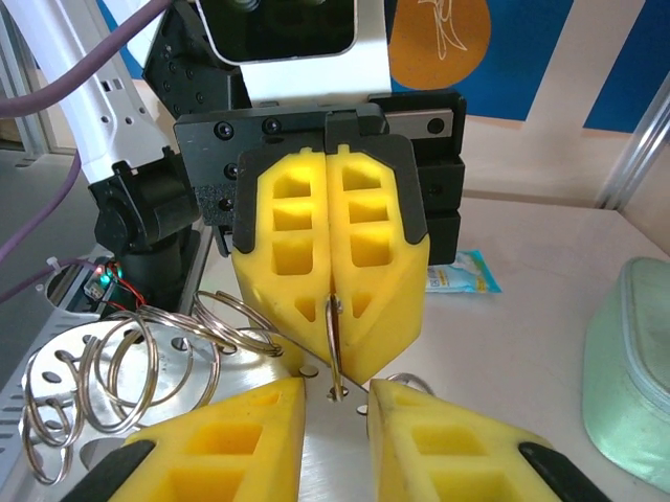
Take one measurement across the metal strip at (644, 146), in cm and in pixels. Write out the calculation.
Physical size ≈ 5.2 cm
Endpoints: (631, 139), (658, 154)
Apparent size = √((658 - 631)² + (154 - 139)²) = 31 px
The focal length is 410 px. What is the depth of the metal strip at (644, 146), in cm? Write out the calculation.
Depth = focal length · physical size / apparent size = 410 · 5.2 / 31 = 68.8 cm
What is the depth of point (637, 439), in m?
0.330
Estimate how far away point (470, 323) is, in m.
0.468
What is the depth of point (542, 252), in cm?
61.1
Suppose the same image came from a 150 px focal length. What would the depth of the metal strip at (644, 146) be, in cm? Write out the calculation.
Depth = focal length · physical size / apparent size = 150 · 5.2 / 31 = 25.2 cm
